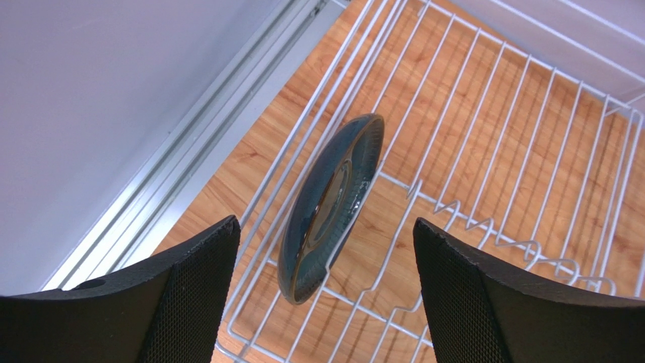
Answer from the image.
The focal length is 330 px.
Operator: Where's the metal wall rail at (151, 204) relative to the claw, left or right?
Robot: left
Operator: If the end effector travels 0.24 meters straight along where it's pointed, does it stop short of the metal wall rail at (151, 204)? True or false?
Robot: false
